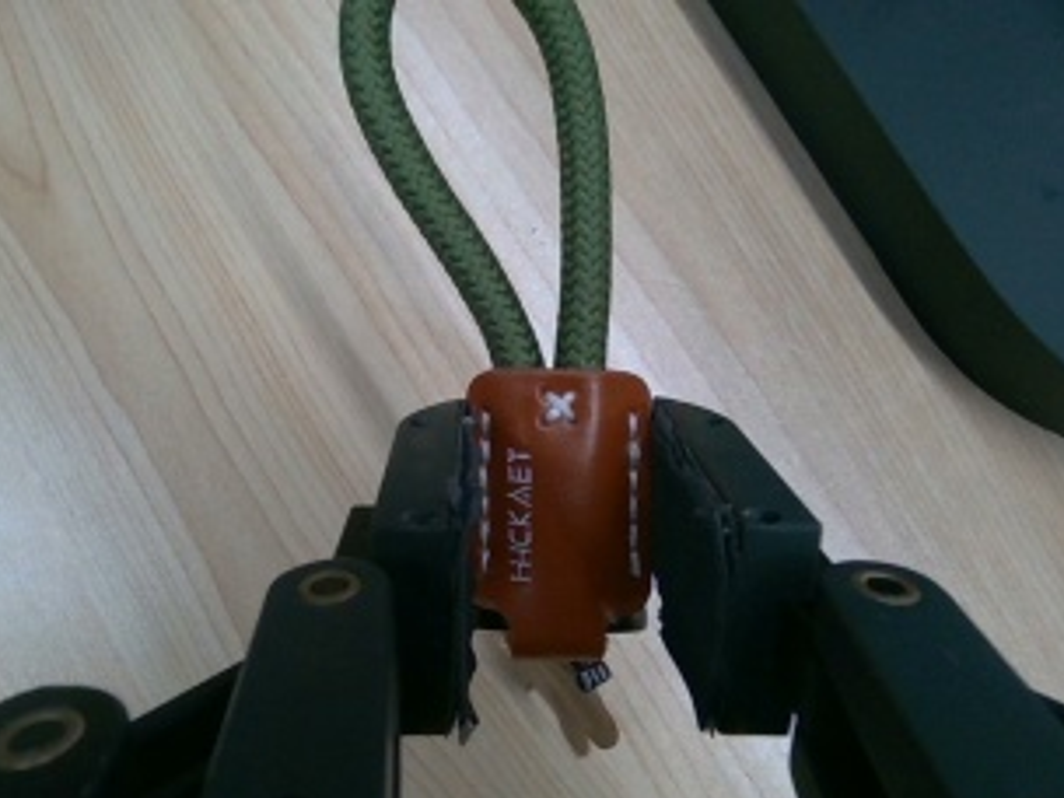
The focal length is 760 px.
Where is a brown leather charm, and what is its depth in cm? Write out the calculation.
Pixel: (561, 421)
Endpoints: (560, 372), (560, 656)
Size in pixels = 656 - 372 = 284 px
Physical size ≈ 3.5 cm
Depth = focal length * physical size / size in pixels = 760 * 3.5 / 284 = 9.4 cm
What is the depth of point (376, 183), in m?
0.20
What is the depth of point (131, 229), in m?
0.20
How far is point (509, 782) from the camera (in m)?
0.18
